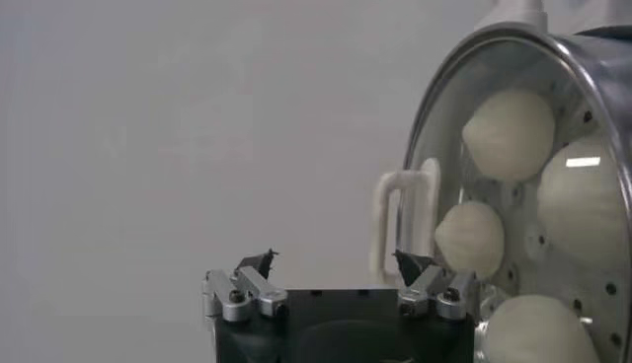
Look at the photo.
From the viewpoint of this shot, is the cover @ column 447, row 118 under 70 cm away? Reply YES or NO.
YES
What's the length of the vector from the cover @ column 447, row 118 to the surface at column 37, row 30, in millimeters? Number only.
601
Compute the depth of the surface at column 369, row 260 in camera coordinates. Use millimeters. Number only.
533
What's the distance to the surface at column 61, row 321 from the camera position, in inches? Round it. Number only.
19
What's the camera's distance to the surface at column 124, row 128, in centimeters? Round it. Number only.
49
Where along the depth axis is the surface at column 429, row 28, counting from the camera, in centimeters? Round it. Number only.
56
